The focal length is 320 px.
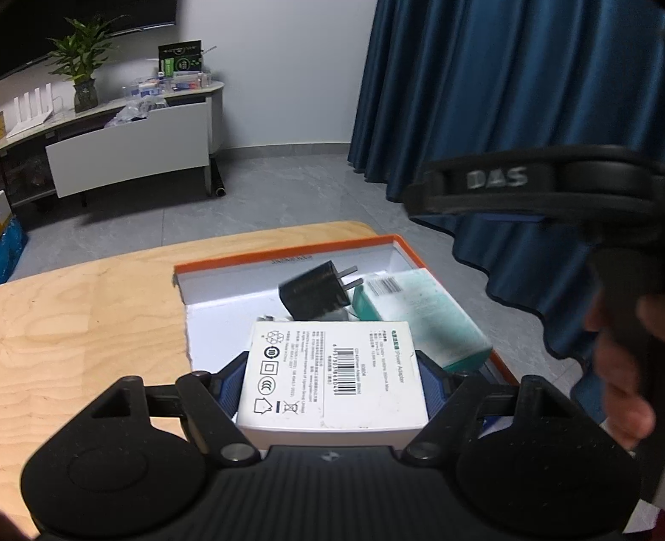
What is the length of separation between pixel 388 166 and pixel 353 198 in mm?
260

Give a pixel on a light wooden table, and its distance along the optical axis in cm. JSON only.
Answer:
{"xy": [79, 318], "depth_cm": 24.5}

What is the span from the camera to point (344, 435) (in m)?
0.103

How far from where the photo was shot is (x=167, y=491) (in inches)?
1.62

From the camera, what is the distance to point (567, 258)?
2.415 feet

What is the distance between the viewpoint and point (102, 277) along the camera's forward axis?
0.959 ft

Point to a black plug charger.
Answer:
(313, 293)

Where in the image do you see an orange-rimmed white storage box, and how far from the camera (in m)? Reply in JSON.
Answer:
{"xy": [291, 254], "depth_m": 0.294}

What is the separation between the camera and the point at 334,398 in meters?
0.114

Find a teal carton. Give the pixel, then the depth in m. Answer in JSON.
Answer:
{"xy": [423, 318], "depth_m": 0.217}

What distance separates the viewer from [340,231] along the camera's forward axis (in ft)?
1.346

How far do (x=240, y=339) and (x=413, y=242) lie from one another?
95.7 centimetres

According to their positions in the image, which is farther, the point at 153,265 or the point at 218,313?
the point at 153,265

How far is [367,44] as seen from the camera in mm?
1300

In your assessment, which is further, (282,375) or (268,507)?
(282,375)

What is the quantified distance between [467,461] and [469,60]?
1.119 metres

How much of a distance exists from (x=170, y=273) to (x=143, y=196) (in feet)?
3.572

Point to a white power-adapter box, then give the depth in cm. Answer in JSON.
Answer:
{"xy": [334, 373], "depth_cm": 12.3}

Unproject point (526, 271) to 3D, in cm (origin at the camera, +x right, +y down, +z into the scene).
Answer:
(58.9, -0.4, 84.0)

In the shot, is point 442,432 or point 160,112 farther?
point 160,112

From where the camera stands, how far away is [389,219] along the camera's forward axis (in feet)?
4.044

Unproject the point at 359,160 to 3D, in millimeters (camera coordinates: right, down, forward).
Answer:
(129, -541, 1492)
